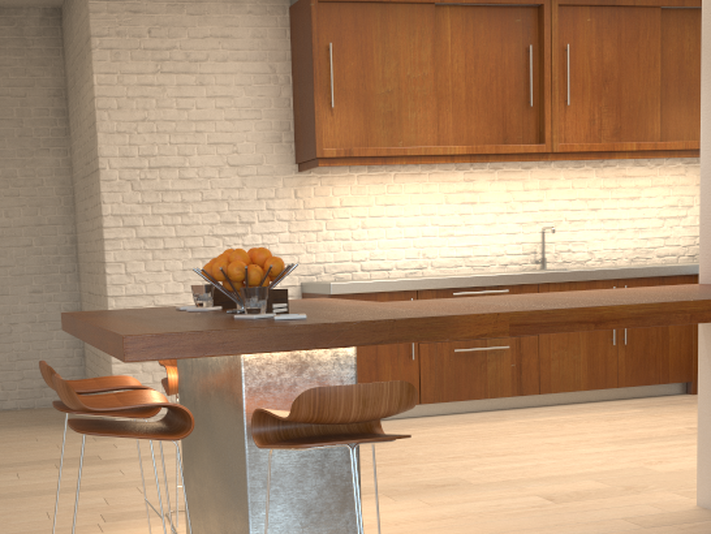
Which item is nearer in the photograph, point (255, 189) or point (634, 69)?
point (255, 189)

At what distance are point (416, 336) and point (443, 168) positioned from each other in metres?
5.02

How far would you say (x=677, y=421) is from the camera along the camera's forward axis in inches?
276

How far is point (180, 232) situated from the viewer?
7.53m

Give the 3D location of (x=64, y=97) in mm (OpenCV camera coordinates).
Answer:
(-2231, -1291, 8786)

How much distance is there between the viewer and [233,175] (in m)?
7.65

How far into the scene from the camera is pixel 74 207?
8779mm

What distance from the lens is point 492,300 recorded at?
4.08 m

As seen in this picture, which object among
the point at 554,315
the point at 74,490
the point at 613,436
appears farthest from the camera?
the point at 613,436

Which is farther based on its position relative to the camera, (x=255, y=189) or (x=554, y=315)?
(x=255, y=189)

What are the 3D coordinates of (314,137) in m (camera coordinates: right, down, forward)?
(-0.27, -0.81, 7.39)

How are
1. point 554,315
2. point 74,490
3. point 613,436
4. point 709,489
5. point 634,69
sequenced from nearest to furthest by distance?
point 554,315
point 709,489
point 74,490
point 613,436
point 634,69

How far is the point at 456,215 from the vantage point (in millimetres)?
8213

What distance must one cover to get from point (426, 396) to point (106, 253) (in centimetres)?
229

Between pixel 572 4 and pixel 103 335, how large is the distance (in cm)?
549

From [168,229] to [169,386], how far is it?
3.14 m

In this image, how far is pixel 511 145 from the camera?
309 inches

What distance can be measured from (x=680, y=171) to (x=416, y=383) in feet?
9.29

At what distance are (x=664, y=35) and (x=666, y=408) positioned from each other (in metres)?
2.61

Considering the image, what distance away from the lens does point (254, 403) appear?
343cm

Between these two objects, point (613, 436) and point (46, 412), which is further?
point (46, 412)

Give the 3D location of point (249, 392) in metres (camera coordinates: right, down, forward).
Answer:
(-0.32, 0.38, 3.42)

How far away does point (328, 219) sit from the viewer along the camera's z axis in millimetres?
7882
